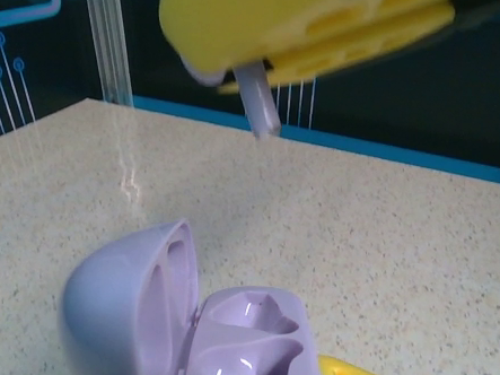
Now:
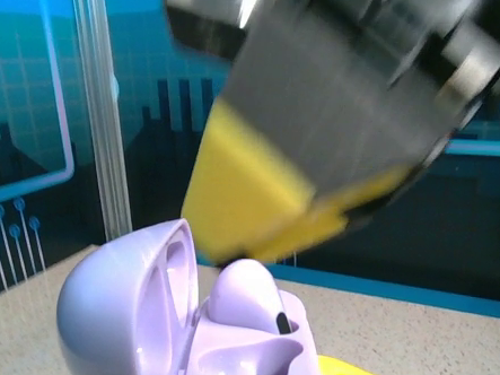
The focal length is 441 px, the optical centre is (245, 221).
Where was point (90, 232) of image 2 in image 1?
[84, 82]
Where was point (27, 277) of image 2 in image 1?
[15, 126]
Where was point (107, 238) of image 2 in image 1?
[103, 91]
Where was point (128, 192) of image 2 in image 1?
[125, 37]
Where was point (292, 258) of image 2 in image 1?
[307, 118]
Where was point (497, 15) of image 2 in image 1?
out of view
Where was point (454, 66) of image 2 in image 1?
out of view
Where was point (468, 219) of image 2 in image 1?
out of view
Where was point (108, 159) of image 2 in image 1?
out of view
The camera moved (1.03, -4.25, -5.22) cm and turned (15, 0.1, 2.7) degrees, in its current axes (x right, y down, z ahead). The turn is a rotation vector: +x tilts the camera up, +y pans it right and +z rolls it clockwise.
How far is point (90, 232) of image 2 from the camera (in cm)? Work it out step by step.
Match in image 1: (84, 82)
Lens distortion: small
Corrected for the turn = (84, 82) rotated by (-15, -0.1, -2.7) degrees = (87, 209)
Parallax in y = 209 − 232 = -23 px
Pixels from centre = 209 − 221 = -12 px
Depth = (focal length × move down − pixels from centre × move ahead) ÷ parallax = (441 × (-4.25) − (-12) × (-5.22)) ÷ (-23) = (-1874.25 − 62.64) ÷ (-23) = -1936.89 ÷ (-23) = 84.2 cm
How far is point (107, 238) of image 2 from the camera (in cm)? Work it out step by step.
Match in image 1: (103, 91)
Lens distortion: small
Corrected for the turn = (103, 91) rotated by (-15, -0.1, -2.7) degrees = (105, 216)
Parallax in y = 216 − 238 = -22 px
Pixels from centre = 216 − 221 = -5 px
Depth = (focal length × move down − pixels from centre × move ahead) ÷ parallax = (441 × (-4.25) − (-5) × (-5.22)) ÷ (-22) = (-1874.25 − 26.1) ÷ (-22) = -1900.35 ÷ (-22) = 86.4 cm
